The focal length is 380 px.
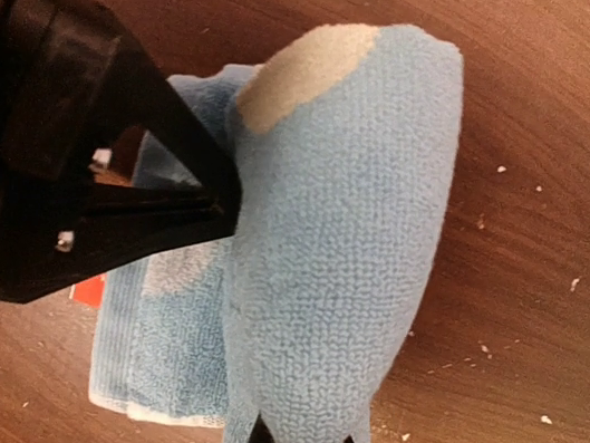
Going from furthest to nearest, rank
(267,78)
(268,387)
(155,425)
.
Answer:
(155,425) → (267,78) → (268,387)

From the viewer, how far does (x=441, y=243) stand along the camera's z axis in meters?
0.140

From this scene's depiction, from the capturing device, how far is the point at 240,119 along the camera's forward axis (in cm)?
10.2

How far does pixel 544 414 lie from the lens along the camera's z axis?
140mm

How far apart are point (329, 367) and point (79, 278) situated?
2.48 inches

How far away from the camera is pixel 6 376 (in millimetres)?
133

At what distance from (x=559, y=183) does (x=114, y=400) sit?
7.95 inches

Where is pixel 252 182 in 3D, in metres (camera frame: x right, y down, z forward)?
(-0.010, -0.009, 0.090)

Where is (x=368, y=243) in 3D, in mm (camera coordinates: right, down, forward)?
(13, 4, 68)

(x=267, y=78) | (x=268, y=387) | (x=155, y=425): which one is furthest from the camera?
(x=155, y=425)

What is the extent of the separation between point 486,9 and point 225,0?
0.120 metres

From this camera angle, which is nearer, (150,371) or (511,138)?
(150,371)

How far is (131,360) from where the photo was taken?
113 millimetres

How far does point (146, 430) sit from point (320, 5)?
193mm

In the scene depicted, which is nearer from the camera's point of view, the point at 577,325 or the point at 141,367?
the point at 141,367

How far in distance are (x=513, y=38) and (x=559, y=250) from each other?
10.0cm

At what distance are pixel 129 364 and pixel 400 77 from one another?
118 mm

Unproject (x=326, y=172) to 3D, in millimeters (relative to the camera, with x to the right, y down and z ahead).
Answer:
(6, -9, 73)

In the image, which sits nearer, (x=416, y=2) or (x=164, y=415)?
(x=164, y=415)

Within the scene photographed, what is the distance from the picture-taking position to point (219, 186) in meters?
0.104

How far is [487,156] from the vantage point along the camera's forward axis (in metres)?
0.141

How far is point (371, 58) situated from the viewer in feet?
0.251

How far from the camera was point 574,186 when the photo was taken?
0.467ft
